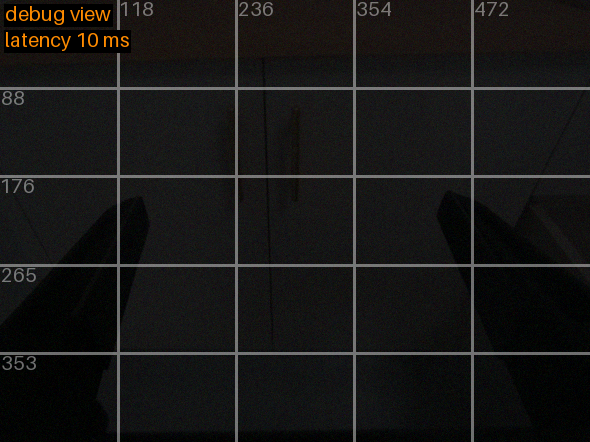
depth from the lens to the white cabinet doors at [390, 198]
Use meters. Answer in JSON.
{"estimate_m": 0.591}
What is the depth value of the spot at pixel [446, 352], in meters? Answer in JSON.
{"estimate_m": 0.971}
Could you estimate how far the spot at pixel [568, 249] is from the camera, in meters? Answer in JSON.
{"estimate_m": 0.547}
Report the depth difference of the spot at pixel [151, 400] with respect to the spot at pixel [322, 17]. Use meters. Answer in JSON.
{"estimate_m": 0.308}
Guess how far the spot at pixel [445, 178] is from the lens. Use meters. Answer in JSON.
{"estimate_m": 0.571}
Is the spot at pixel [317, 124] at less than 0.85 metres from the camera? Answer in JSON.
{"estimate": true}
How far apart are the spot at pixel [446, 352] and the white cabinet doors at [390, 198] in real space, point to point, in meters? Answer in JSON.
{"estimate_m": 0.564}
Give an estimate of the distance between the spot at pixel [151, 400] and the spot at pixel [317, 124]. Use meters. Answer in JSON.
{"estimate_m": 0.723}
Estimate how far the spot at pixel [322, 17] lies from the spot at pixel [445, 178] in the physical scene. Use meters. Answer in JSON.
{"estimate_m": 0.280}
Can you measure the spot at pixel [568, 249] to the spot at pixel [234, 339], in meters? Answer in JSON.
{"estimate_m": 0.602}
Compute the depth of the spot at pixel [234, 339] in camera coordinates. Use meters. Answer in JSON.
{"estimate_m": 0.820}
